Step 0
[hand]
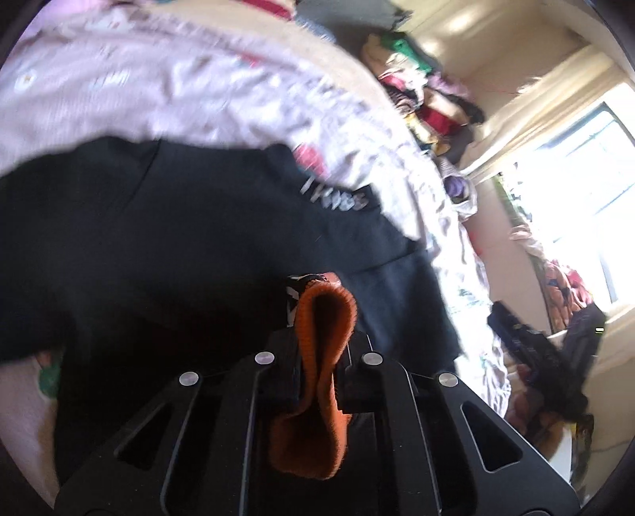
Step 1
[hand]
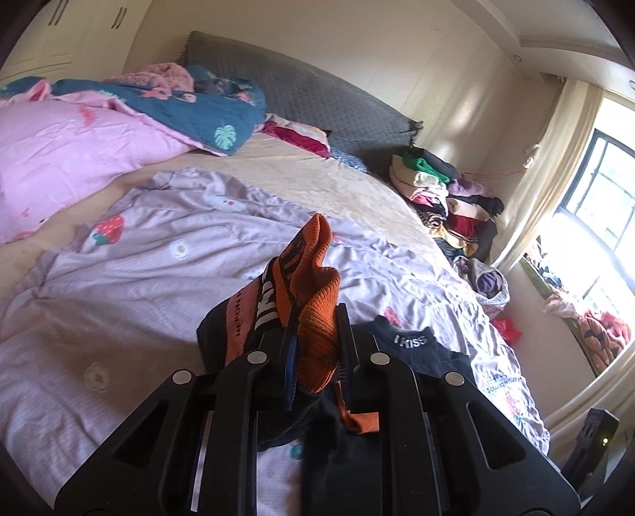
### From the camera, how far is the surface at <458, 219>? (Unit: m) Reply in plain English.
The camera is separated from the surface at <458, 219> by 1.573 m.

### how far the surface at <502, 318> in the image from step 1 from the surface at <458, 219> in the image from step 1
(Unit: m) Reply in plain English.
The surface at <502, 318> in the image from step 1 and the surface at <458, 219> in the image from step 1 are 0.844 m apart.

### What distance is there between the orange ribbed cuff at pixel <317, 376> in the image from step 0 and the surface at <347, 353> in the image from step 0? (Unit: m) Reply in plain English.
In the real scene, the orange ribbed cuff at pixel <317, 376> in the image from step 0 and the surface at <347, 353> in the image from step 0 are separated by 0.014 m, point to point.

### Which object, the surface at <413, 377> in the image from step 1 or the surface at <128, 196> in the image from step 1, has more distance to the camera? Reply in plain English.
Between the surface at <413, 377> in the image from step 1 and the surface at <128, 196> in the image from step 1, the one lying at greater depth is the surface at <128, 196> in the image from step 1.

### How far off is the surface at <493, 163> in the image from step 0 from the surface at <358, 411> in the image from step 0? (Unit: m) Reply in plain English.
The actual distance between the surface at <358, 411> in the image from step 0 and the surface at <493, 163> in the image from step 0 is close to 1.893 m.

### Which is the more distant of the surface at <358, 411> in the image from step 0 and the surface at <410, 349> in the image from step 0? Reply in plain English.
In terms of distance to the camera, between the surface at <358, 411> in the image from step 0 and the surface at <410, 349> in the image from step 0 the larger belongs to the surface at <410, 349> in the image from step 0.

